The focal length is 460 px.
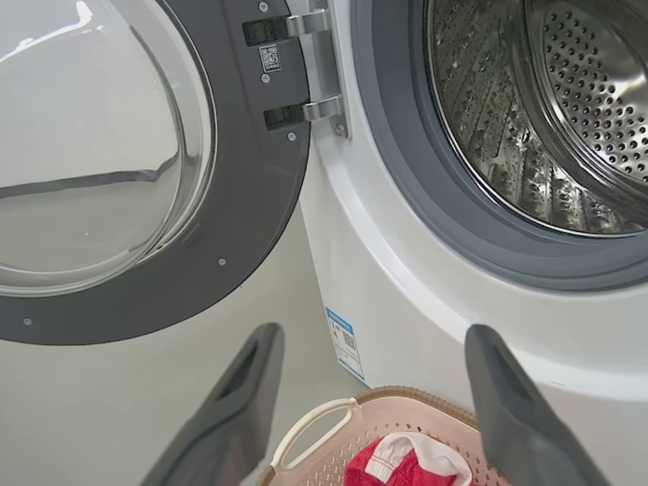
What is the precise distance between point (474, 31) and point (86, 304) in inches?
19.39

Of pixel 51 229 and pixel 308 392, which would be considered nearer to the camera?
pixel 51 229

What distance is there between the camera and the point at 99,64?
0.344 meters

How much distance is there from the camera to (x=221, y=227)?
452mm

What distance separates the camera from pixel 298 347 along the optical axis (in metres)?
0.745

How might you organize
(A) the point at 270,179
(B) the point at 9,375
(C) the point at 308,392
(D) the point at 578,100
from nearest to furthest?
(A) the point at 270,179, (D) the point at 578,100, (C) the point at 308,392, (B) the point at 9,375

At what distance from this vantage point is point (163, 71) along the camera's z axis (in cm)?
35.0

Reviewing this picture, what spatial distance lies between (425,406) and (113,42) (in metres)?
0.410

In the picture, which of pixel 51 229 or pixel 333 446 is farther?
pixel 333 446

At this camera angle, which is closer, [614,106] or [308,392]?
[614,106]

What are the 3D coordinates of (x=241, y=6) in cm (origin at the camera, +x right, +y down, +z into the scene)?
(-6.5, -18.9, 37.6)

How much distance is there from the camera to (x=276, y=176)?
44.6 cm

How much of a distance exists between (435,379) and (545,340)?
150 millimetres

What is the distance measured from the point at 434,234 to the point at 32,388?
0.722m

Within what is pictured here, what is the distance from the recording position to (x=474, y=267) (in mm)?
372

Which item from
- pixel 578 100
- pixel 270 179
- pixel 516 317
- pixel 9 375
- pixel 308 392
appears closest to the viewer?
pixel 516 317

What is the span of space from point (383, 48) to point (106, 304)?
13.84 inches

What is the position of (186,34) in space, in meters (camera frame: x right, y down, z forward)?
(-0.107, -0.162, 0.370)

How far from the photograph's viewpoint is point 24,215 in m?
0.368

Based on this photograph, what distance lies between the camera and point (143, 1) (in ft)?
1.149

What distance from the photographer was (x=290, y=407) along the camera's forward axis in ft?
2.108

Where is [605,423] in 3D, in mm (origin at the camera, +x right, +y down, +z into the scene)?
(195, 126, 294)

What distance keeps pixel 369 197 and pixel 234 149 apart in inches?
5.31
